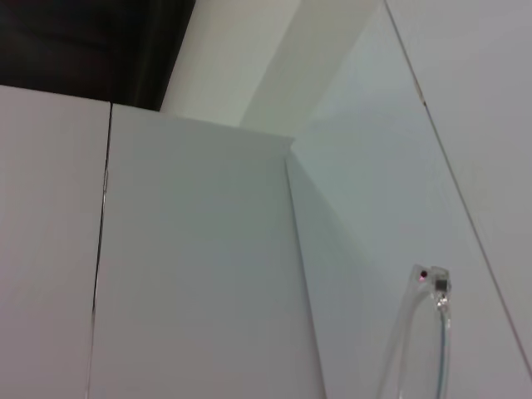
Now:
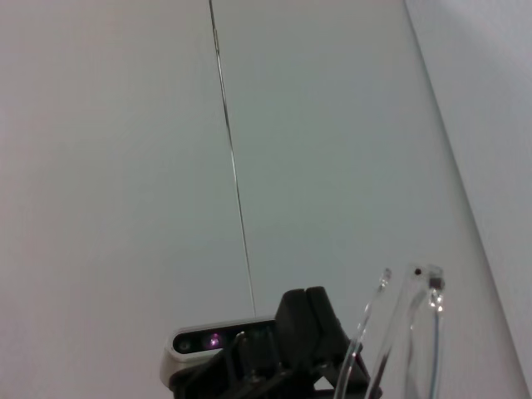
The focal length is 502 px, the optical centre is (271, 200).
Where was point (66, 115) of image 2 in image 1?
out of view
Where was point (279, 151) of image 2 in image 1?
[146, 304]
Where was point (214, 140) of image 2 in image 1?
[78, 284]
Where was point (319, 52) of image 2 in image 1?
[205, 213]
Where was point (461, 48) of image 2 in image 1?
[330, 235]
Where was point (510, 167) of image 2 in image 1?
[360, 355]
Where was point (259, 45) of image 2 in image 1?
[148, 196]
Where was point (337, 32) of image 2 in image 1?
[224, 196]
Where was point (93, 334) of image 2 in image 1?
out of view
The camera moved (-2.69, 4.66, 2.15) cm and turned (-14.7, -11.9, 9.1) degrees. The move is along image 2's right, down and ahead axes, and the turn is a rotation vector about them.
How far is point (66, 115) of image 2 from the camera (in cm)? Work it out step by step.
Same point in image 1: out of view, so can't triangulate
Estimated depth ≈ 75.0 cm
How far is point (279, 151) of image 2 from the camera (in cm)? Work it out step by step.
Same point in image 1: (146, 304)
Lens distortion: small
With the camera's turn undone = (146, 304) rotated by (14.7, 11.9, -9.1) degrees = (261, 182)
Disparity in y = 182 − 151 = 31 px
Pixels from centre = 182 − 200 = -18 px
Depth = (focal length × move down − pixels from centre × move ahead) ÷ disparity = (502 × 4.66 − (-18) × 2.15) ÷ 31 = (2339.32 − (-38.7)) ÷ 31 = 2378.02 ÷ 31 = 76.7 cm
